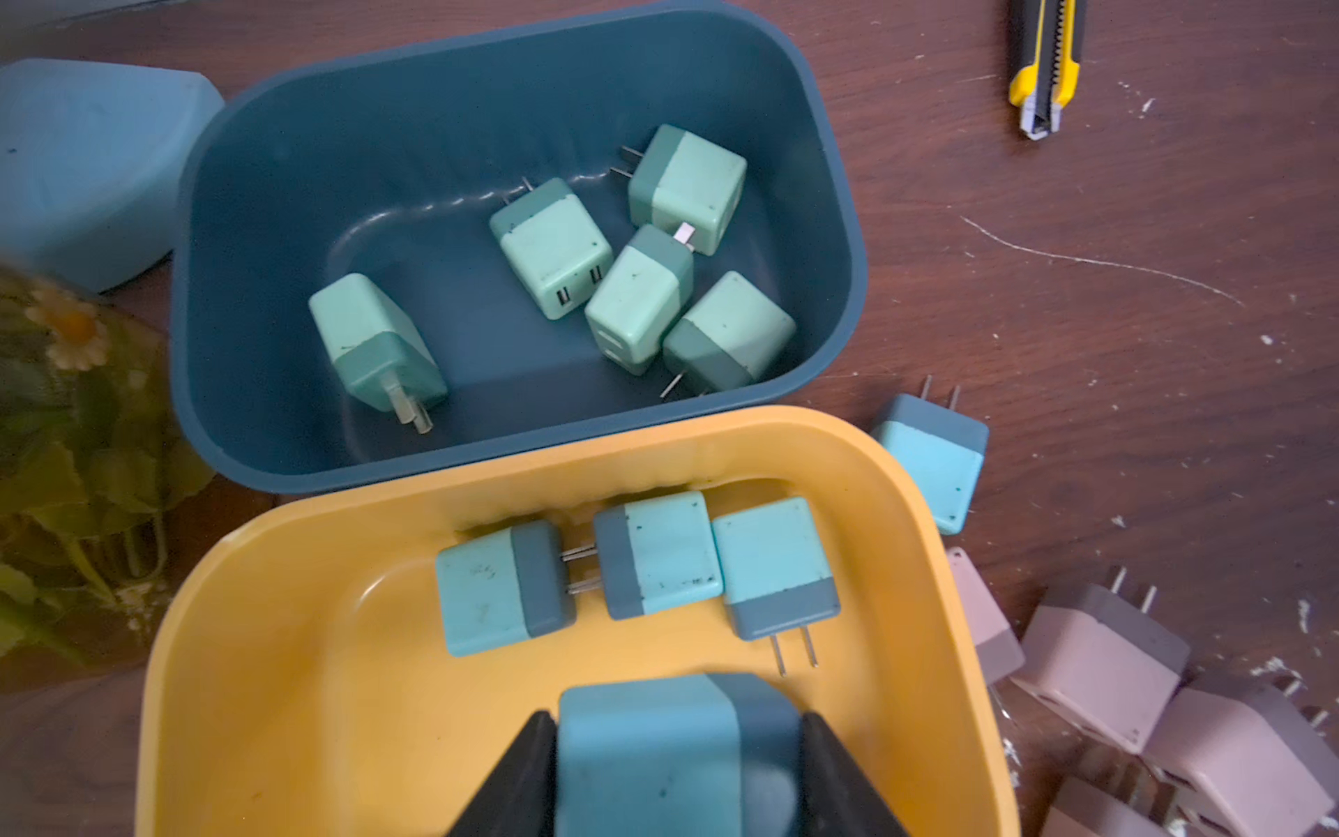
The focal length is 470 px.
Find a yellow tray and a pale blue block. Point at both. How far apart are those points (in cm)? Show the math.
Yellow tray: pixel (318, 725), depth ≈ 18.7 cm
Pale blue block: pixel (476, 568), depth ≈ 18.2 cm
Offset in the image plane ≈ 8.9 cm
Depth offset = 18.7 − 18.2 = 0.5 cm
Total distance = √(offset in the image plane² + depth offset²) = √(8.9² + 0.5²) = 8.9 cm
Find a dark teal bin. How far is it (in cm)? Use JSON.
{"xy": [356, 167], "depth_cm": 22.1}
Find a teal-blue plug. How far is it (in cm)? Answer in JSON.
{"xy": [932, 437], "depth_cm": 19.3}
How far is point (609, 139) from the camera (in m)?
0.23
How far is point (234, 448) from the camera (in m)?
0.16
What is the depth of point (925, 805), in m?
0.16
